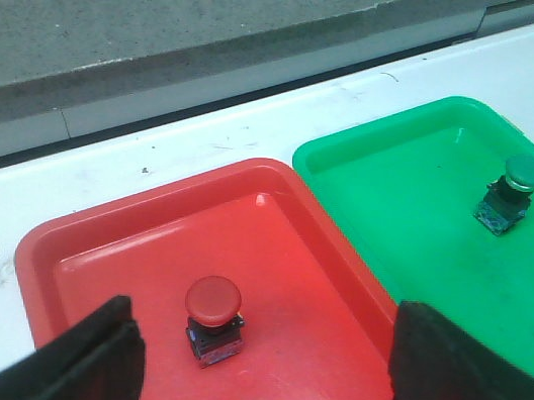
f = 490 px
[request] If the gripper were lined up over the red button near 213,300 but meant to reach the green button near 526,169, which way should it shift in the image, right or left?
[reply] Right.
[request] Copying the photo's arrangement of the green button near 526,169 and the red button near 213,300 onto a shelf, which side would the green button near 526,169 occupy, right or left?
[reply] Right.
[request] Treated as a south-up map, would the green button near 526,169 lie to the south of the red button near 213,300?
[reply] Yes.
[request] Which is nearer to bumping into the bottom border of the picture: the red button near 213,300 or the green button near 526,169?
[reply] The red button.
